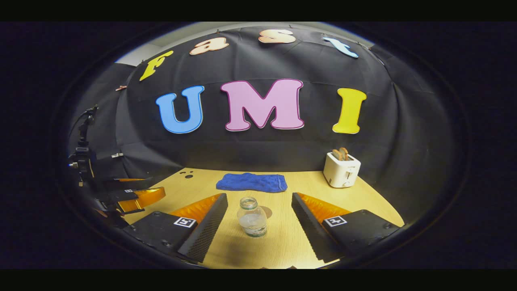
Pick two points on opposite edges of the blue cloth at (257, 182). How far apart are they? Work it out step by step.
Physical size ≈ 32.8 cm
Opposite edges: (219, 180), (286, 184)
Size in the image = √((286 − 219)² + (184 − 180)²) = 67 px
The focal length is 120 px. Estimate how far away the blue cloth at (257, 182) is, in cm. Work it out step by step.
Depth = focal length × physical size / size in the image = 120 × 32.8 / 67 = 58.7 cm
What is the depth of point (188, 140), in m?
0.60
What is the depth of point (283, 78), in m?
0.41
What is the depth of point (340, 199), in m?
0.39
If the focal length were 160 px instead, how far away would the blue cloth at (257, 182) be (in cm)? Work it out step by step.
Depth = focal length × physical size / size in the image = 160 × 32.8 / 67 = 78.3 cm
